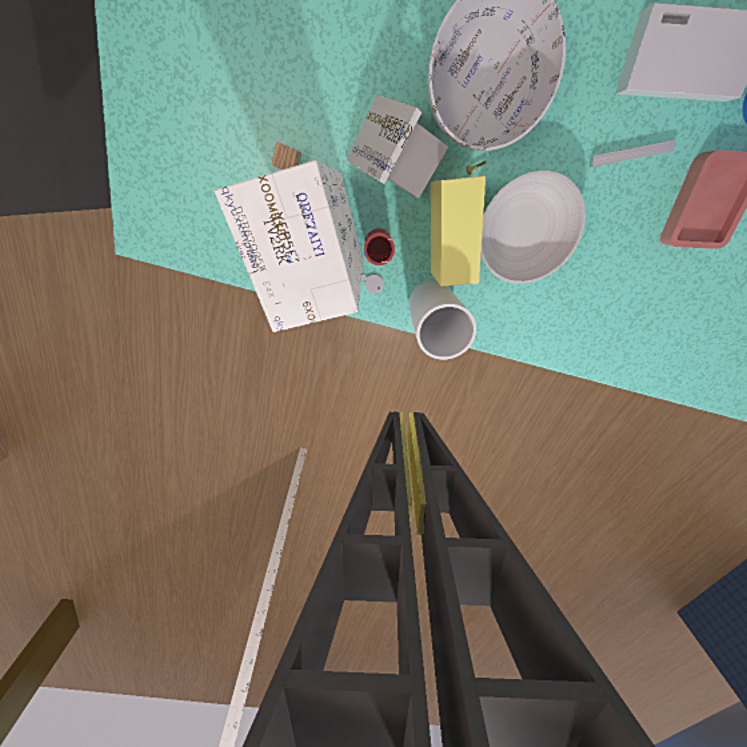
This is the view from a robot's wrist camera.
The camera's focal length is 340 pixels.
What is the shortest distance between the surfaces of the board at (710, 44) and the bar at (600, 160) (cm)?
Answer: About 3.8 centimeters
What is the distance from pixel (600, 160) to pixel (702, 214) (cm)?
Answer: About 15.5 centimeters
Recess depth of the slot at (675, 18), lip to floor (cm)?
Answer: About 1.2 centimeters
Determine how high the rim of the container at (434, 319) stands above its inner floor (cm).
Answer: About 10.8 centimeters
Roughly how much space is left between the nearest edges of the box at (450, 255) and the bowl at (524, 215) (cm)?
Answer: About 0.8 centimeters
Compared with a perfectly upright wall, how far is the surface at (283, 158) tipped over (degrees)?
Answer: About 90°
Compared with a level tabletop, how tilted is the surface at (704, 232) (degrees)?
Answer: About 0°
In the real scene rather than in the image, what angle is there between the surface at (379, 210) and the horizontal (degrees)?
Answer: About 0°
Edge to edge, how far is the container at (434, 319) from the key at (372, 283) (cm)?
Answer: About 4.0 centimeters
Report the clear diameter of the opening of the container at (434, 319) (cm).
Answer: About 6.0 centimeters
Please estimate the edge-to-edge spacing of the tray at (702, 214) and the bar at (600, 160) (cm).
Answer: About 3.4 centimeters
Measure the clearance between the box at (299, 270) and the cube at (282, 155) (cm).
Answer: About 1.1 centimeters
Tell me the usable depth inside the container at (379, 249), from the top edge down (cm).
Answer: About 5.1 centimeters
